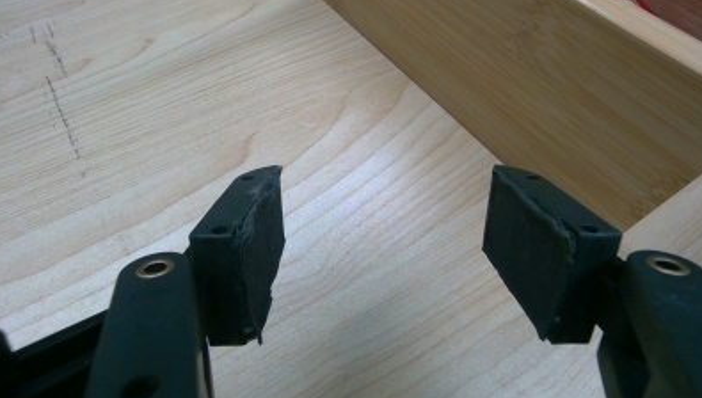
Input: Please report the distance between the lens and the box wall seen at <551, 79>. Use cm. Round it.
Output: about 13 cm
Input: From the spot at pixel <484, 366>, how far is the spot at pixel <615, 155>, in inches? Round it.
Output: about 3 in
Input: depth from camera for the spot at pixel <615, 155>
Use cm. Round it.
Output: about 13 cm
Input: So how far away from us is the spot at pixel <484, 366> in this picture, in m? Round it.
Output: about 0.13 m
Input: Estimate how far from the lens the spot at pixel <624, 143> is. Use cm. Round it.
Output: about 12 cm
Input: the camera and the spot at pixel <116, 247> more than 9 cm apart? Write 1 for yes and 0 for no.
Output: 1
